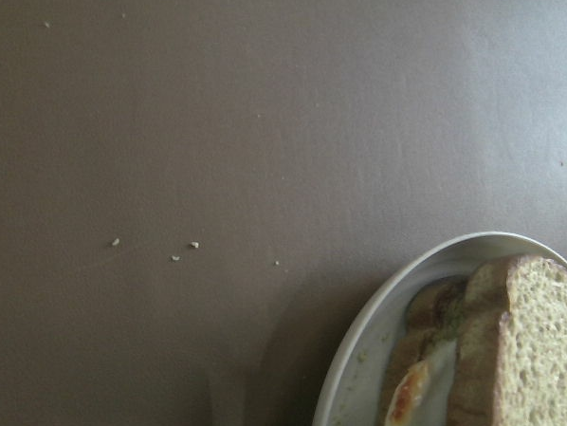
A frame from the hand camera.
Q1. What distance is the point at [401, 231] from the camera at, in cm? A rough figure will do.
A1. around 21 centimeters

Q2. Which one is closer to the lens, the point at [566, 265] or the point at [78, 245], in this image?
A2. the point at [78, 245]

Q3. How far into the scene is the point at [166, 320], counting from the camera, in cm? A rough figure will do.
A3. around 16 centimeters

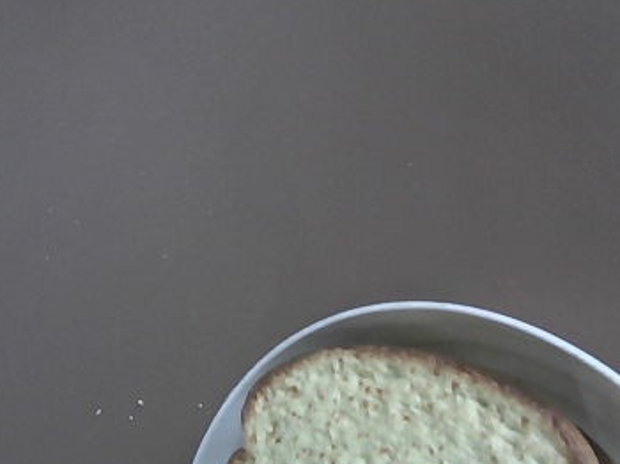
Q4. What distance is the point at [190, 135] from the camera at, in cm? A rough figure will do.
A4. around 34 centimeters

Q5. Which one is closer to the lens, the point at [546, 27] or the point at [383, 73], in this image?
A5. the point at [546, 27]

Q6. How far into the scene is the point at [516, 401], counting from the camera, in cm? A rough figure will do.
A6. around 20 centimeters

